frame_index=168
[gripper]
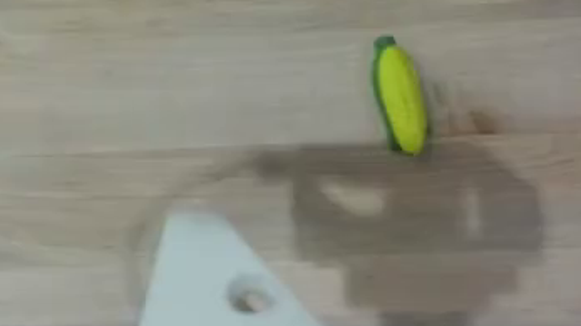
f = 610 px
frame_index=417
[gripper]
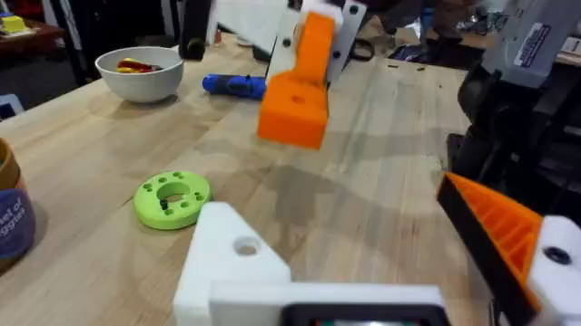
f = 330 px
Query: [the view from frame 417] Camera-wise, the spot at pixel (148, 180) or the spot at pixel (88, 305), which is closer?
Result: The spot at pixel (88, 305) is the nearer one.
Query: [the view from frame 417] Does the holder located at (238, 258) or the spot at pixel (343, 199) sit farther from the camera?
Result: Probably the spot at pixel (343, 199).
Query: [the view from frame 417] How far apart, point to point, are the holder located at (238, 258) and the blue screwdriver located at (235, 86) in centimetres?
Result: roughly 55.5 cm
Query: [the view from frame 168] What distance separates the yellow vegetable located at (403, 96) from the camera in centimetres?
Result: Roughly 47.0 cm.
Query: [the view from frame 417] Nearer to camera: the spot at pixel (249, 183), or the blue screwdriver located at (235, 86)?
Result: The spot at pixel (249, 183) is in front.
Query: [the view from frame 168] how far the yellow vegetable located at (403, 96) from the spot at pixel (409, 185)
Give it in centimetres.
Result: About 7.3 cm, straight-line.
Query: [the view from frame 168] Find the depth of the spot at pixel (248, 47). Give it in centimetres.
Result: That's 52.7 cm.
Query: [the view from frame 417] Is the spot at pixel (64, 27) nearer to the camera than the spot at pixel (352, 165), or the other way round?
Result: It looks like the spot at pixel (352, 165) is nearer.
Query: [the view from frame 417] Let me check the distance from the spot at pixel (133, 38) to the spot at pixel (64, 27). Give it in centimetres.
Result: Around 52.7 cm.
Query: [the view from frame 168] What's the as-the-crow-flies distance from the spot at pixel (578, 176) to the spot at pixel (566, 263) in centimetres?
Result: approx 7.0 cm
